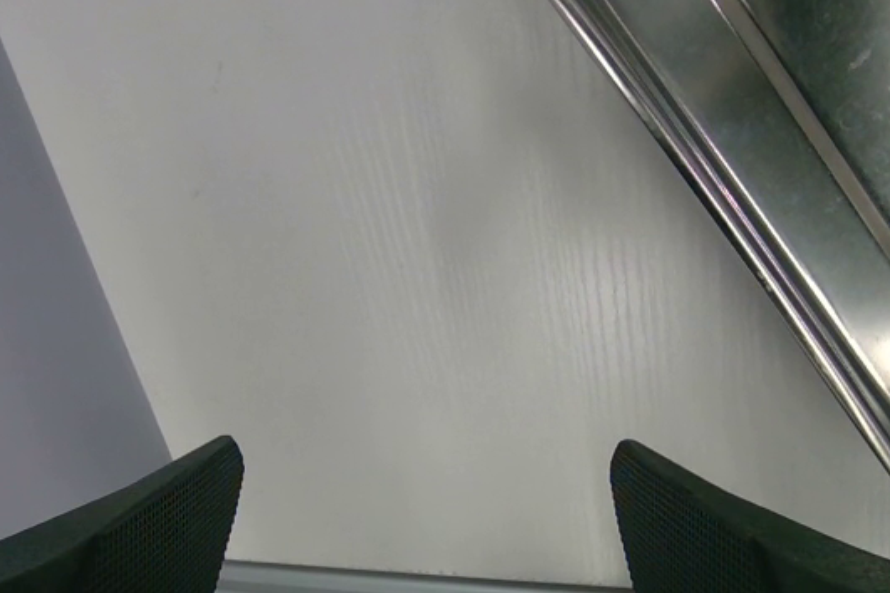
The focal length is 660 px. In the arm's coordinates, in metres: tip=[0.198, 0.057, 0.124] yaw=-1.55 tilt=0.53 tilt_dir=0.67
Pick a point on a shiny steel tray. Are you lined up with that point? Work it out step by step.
Shiny steel tray: at (790, 77)
Where the gripper would land: (529, 290)
Offset right in the picture ≈ 0.073 m
Offset up in the picture ≈ 0.076 m
Picture right, in the arm's axes = (cos(yaw), sin(yaw)) = (cos(-1.55), sin(-1.55)) = (0.021, -1.000)
Picture up, in the arm's axes = (-sin(yaw), cos(yaw)) = (1.000, 0.021)
Move = offset right × picture right + offset up × picture up = 0.073 × (0.021, -1.000) + 0.076 × (1.000, 0.021) = (0.078, -0.071) m
Target = tip + move = (0.198, 0.057) + (0.078, -0.071) = (0.276, -0.014) m
Length of the move = √(0.078² + (-0.071)²) = 0.105 m
Lined up (within 0.02 m)? 0.105 ≥ 0.02, so no
